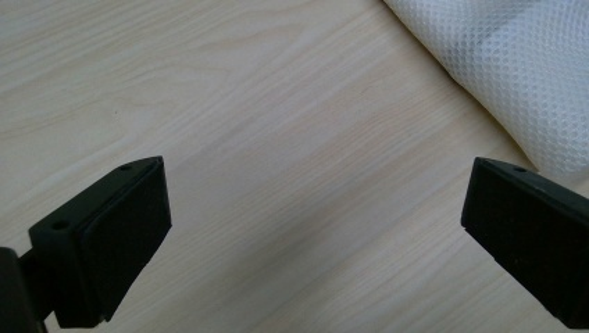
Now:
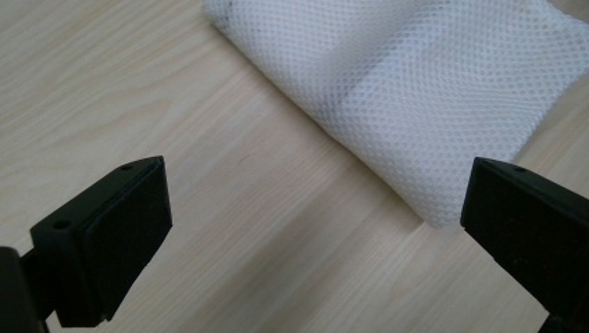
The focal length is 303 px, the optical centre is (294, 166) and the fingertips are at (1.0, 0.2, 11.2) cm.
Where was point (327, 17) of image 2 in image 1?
out of view
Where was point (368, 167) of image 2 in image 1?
[491, 114]
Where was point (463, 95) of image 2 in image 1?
out of view
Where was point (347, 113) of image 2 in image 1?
[478, 61]
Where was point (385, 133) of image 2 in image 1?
[517, 81]
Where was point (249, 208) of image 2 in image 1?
[369, 133]
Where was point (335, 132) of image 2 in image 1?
[461, 78]
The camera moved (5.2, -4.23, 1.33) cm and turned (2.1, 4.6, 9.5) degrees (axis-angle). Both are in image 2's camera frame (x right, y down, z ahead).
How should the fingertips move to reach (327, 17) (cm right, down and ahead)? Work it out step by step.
Match in image 1: out of view, so can't triangulate
Depth ≈ 18.9 cm
Right of the camera = (x - centre x) × depth / focal length = (327 - 294) × 18.9 / 303 = 2.1 cm
Down from the camera = (y - centre y) × depth / focal length = (17 - 166) × 18.9 / 303 = -9.3 cm
Offset = (right, down, depth) - fingertips = (2.1, -9.3, 18.9) - (1.0, 0.2, 11.2) = (1.1, -9.5, 7.7) cm
Between the fingers? no
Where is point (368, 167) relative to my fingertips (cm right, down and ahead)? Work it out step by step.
Match in image 1: (491, 114)
Lens distortion: small
With the camera's turn undone = (491, 114) rotated by (-2.1, -4.6, -9.5) degrees = (447, 99)
Parallax in x = 447 - 368 = 79 px
Pixels from centre = 447 - 294 = 153 px
Depth = (focal length × move right - pixels from centre × move ahead) / parallax = (303 × 5.2 - 153 × 1.33) / 79 = (1575.6 - 203.49) / 79 = 1372.11 / 79 = 17.4 cm
Right of the camera = (x - centre x) × depth / focal length = (368 - 294) × 17.4 / 303 = 4.2 cm
Down from the camera = (y - centre y) × depth / focal length = (167 - 166) × 17.4 / 303 = 0.1 cm
Offset = (right, down, depth) - fingertips = (4.2, 0.1, 17.4) - (1.0, 0.2, 11.2) = (3.2, -0.1, 6.2) cm
Between the fingers? no
